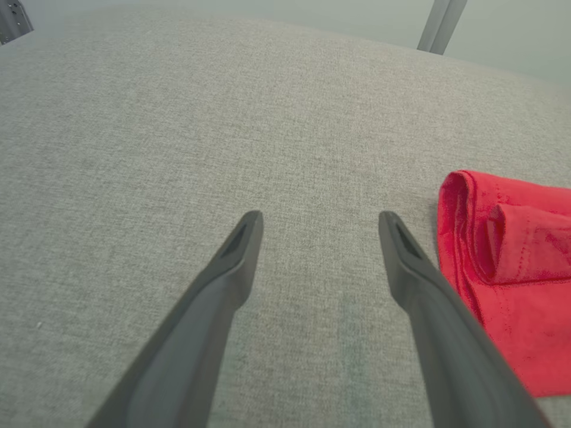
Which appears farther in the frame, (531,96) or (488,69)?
(488,69)

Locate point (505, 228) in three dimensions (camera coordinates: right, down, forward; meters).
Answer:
(0.110, 0.007, 0.133)

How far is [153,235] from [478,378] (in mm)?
143

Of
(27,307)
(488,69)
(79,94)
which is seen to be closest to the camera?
(27,307)

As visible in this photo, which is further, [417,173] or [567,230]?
[417,173]

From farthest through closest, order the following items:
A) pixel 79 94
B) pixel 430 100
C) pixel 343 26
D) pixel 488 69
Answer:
pixel 343 26 → pixel 488 69 → pixel 430 100 → pixel 79 94

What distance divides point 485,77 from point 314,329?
35.4 centimetres

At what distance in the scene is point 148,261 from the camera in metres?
0.142

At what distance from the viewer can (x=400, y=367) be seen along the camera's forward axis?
124 millimetres

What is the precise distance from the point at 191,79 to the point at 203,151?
91mm

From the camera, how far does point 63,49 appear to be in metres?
0.267

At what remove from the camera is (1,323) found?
12.4cm

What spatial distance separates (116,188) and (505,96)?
36.0 centimetres

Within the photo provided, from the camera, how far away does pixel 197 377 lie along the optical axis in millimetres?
65

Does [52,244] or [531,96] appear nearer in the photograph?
[52,244]

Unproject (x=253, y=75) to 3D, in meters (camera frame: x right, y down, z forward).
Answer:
(-0.027, -0.121, 0.248)

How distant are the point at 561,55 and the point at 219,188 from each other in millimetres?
877

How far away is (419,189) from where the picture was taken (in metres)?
0.177

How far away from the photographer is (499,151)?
207 mm

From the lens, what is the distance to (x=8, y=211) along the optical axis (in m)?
0.153

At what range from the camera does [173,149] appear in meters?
0.184

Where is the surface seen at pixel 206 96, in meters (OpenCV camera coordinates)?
(-0.059, -0.090, 0.222)

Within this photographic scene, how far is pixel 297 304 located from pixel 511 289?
4.35 inches
